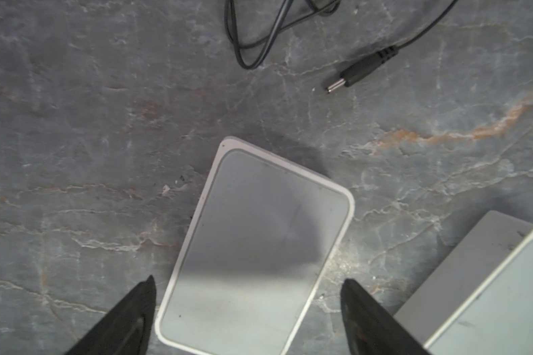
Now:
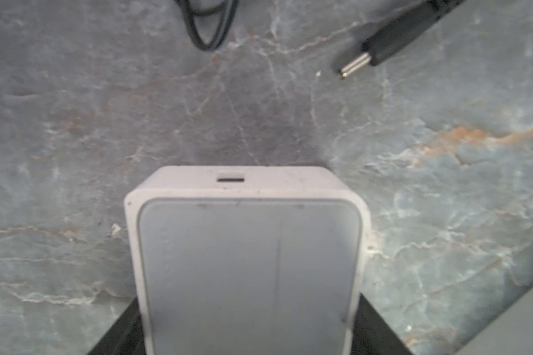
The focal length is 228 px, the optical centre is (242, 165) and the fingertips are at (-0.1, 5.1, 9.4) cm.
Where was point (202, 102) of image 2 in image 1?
[238, 102]
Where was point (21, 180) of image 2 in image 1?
[102, 148]
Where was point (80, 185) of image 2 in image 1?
[145, 155]
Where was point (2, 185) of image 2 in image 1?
[86, 151]
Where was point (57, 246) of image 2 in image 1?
[119, 201]
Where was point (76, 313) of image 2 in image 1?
[123, 258]
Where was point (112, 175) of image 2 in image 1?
[169, 148]
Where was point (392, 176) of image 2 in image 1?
[359, 160]
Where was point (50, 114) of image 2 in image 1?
[132, 103]
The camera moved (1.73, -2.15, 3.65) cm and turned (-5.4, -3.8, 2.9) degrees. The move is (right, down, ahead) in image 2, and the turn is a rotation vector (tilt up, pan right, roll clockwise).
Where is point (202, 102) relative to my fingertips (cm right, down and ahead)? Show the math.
Match in image 1: (238, 102)
Lens distortion: small
With the camera's turn undone = (238, 102) rotated by (5.4, 3.8, -2.9) degrees = (249, 78)
Disparity in x = 249 - 202 = 47 px
Pixels from centre = 249 - 242 = 7 px
Depth = (focal length * move right - pixels from centre * move ahead) / disparity = (228 * 1.73 - 7 * 3.65) / 47 = (394.44 - 25.55) / 47 = 368.89 / 47 = 7.8 cm
Right of the camera: about -1.3 cm
Down from the camera: about -2.0 cm
From the fingertips = (right, down, depth) - fingertips = (-1.3, -2.0, 7.8) - (-0.1, 5.1, 9.4) = (-1.2, -7.1, -1.6) cm
Between the fingers? no
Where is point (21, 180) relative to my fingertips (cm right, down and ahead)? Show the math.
Match in image 1: (102, 148)
Lens distortion: small
With the camera's turn undone = (102, 148) rotated by (5.4, 3.8, -2.9) degrees = (120, 134)
Disparity in x = 120 - 21 = 99 px
Pixels from centre = 120 - 242 = -122 px
Depth = (focal length * move right - pixels from centre * move ahead) / disparity = (228 * 1.73 - (-122) * 3.65) / 99 = (394.44 - (-445.3)) / 99 = 839.74 / 99 = 8.5 cm
Right of the camera = (x - centre x) * depth / focal length = (21 - 242) * 8.5 / 228 = -8.2 cm
Down from the camera = (y - centre y) * depth / focal length = (180 - 165) * 8.5 / 228 = 0.6 cm
From the fingertips = (right, down, depth) - fingertips = (-8.2, 0.6, 8.5) - (-0.1, 5.1, 9.4) = (-8.1, -4.5, -0.9) cm
Between the fingers? no
